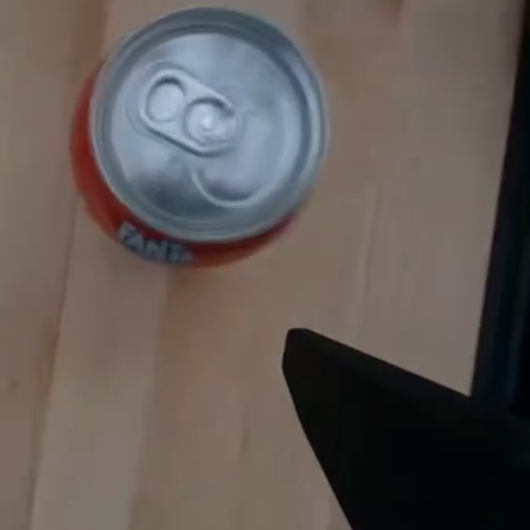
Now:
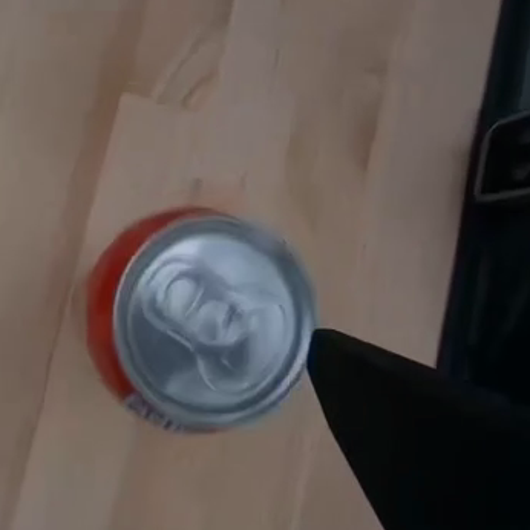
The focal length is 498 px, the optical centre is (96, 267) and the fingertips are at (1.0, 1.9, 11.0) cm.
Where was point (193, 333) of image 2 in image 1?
[183, 139]
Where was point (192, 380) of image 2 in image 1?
[191, 195]
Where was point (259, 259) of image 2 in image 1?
[250, 49]
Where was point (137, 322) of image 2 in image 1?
[119, 139]
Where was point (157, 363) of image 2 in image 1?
[148, 181]
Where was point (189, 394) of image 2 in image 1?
[192, 211]
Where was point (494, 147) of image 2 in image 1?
out of view
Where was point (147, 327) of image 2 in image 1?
[132, 140]
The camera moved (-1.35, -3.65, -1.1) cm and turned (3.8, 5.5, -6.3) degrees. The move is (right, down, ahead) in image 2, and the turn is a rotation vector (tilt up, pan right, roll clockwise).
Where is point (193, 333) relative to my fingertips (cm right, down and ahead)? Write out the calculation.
Same point in image 1: (183, 139)
Lens distortion: small
Corrected for the turn = (183, 139) rotated by (-3.8, -5.5, 6.3) degrees = (145, 182)
Shift in y = 182 − 333 = -151 px
Pixels from centre = 182 − 267 = -85 px
Depth = (focal length × move down − pixels from centre × move ahead) ÷ shift = (498 × (-3.65) − (-85) × (-1.1)) ÷ (-151) = (-1817.7 − 93.5) ÷ (-151) = -1911.2 ÷ (-151) = 12.7 cm
Right of the camera = (x − centre x) × depth ÷ focal length = (193 − 96) × 12.7 ÷ 498 = 2.5 cm
Down from the camera = (y − centre y) × depth ÷ focal length = (333 − 267) × 12.7 ÷ 498 = 1.7 cm
Offset = (right, down, depth) − fingertips = (2.5, 1.7, 12.7) − (1.0, 1.9, 11.0) = (1.5, -0.2, 1.7) cm
If I closed now, would that point be between the fingertips? no
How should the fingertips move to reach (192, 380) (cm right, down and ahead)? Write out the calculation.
Same point in image 1: (191, 195)
Lens distortion: small
Corrected for the turn = (191, 195) rotated by (-3.8, -5.5, 6.3) degrees = (147, 237)
Shift in y = 237 − 380 = -143 px
Pixels from centre = 237 − 267 = -30 px
Depth = (focal length × move down − pixels from centre × move ahead) ÷ shift = (498 × (-3.65) − (-30) × (-1.1)) ÷ (-143) = (-1817.7 − 33) ÷ (-143) = -1850.7 ÷ (-143) = 12.9 cm
Right of the camera = (x − centre x) × depth ÷ focal length = (192 − 96) × 12.9 ÷ 498 = 2.5 cm
Down from the camera = (y − centre y) × depth ÷ focal length = (380 − 267) × 12.9 ÷ 498 = 2.9 cm
Offset = (right, down, depth) − fingertips = (2.5, 2.9, 12.9) − (1.0, 1.9, 11.0) = (1.5, 1.0, 1.9) cm
If I closed now, would that point be between the fingertips? maybe
